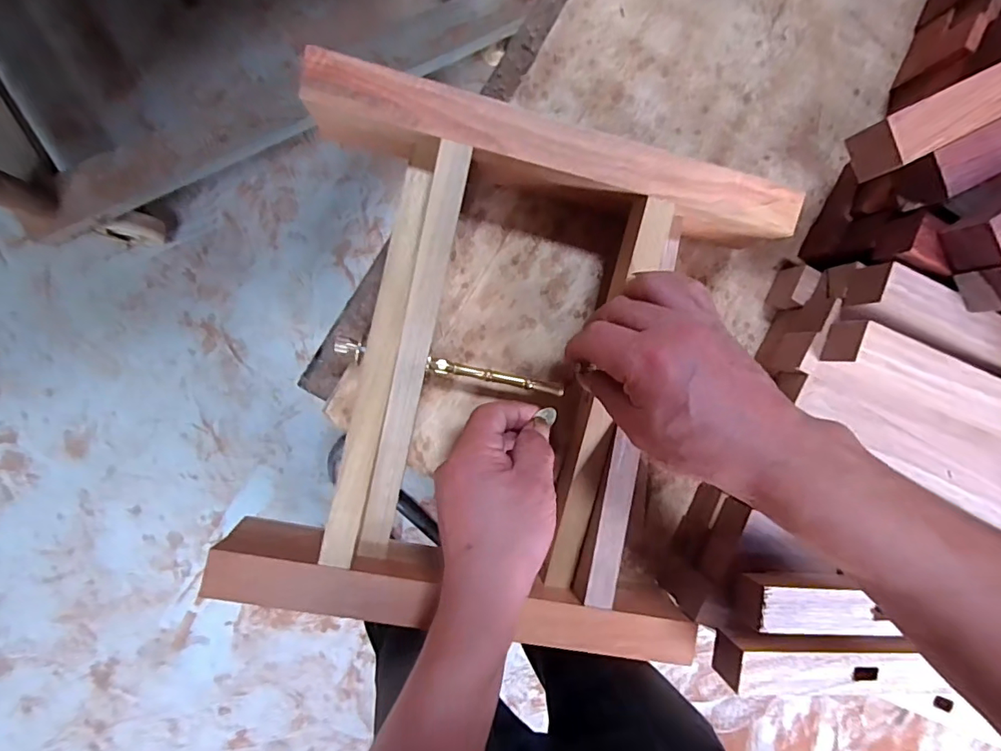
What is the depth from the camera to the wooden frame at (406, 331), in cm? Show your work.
Edge pixels: (516, 105), (417, 627)
Actual span parallel to the image plane ≈ 36.7 cm
Apparent span = √((516 − 417)² + (627 − 105)²) = 531 px
Focal length ≈ 490 px
Distance = focal length × actual span ÷ apparent span = 490 × 36.7 ÷ 531 = 33.9 cm
